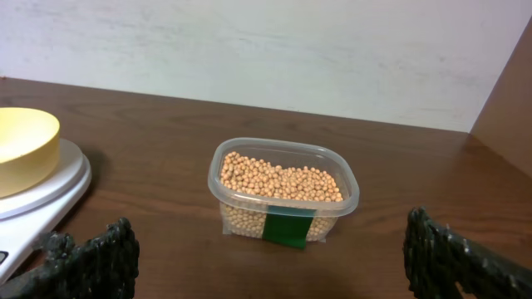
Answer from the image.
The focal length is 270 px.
How far across, left or right, is the white scale at column 50, row 192 from the jaws?
a: right by 21.7 centimeters
b: left by 21.7 centimeters
b: left by 21.7 centimeters

Looking down the gripper's axis, how far ahead of the tips is the white scale at column 50, row 192?
a: 7.9 centimeters
b: 15.5 centimeters
b: 15.5 centimeters

